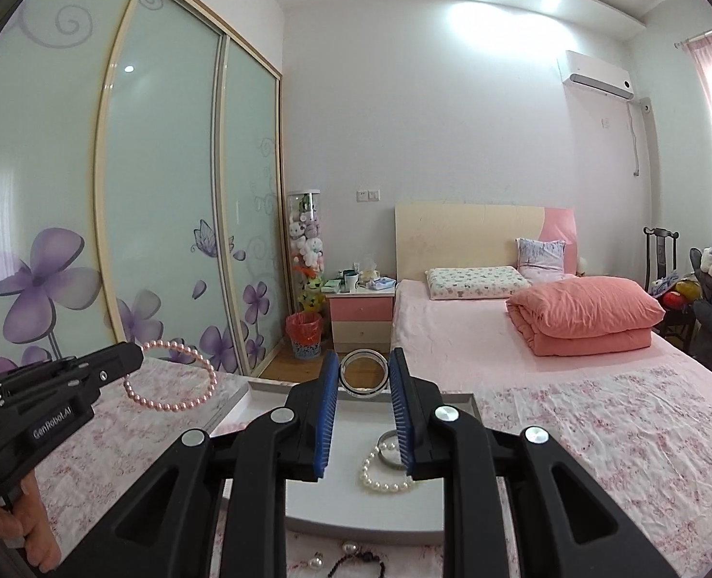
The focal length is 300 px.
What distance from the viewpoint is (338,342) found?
2129 mm

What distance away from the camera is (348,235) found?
2.294m

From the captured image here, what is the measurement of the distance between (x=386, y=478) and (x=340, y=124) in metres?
2.358

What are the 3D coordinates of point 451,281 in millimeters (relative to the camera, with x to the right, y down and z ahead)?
(602, -46, 1805)

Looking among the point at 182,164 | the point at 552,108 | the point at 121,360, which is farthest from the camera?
the point at 552,108

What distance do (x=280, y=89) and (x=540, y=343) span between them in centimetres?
258.3

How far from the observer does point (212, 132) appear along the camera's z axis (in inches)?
52.98

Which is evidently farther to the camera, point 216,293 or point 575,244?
point 575,244

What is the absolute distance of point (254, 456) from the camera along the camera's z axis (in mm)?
60

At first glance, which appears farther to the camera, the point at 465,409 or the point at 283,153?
the point at 283,153

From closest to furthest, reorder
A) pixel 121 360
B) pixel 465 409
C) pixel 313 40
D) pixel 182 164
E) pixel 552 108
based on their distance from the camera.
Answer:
1. pixel 121 360
2. pixel 465 409
3. pixel 182 164
4. pixel 552 108
5. pixel 313 40

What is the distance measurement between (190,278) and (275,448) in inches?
57.30

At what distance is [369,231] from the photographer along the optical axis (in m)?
2.258

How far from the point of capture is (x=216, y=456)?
0.063 m

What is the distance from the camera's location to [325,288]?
2040 mm

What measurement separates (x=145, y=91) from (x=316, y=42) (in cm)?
179.6

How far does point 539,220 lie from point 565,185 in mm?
441

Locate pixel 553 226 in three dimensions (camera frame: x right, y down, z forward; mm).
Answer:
(1534, -486, 1915)

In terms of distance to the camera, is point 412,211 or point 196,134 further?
point 412,211

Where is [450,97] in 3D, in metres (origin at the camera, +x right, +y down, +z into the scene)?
(0.730, -1.497, 1.892)

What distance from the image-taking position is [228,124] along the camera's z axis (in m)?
1.460

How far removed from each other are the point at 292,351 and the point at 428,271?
45.86 inches

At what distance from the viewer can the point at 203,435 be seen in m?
0.065
